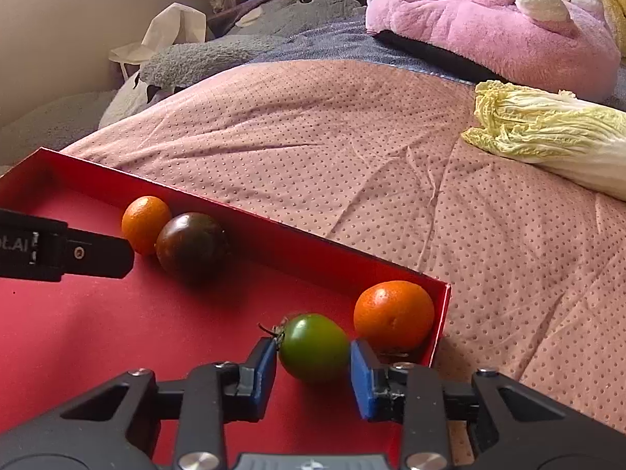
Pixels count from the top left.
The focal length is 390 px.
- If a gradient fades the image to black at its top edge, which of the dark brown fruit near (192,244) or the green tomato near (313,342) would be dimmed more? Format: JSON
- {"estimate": "the dark brown fruit"}
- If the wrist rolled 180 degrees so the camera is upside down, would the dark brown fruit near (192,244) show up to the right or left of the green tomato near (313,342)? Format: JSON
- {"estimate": "right"}
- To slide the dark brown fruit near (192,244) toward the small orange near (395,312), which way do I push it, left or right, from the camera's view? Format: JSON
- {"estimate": "right"}
